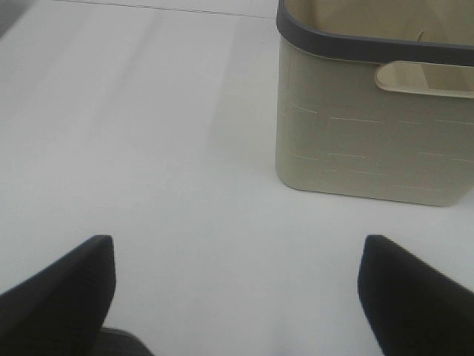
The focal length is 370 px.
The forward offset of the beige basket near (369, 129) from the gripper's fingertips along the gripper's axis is 0.221 meters.
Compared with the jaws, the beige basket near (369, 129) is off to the right.
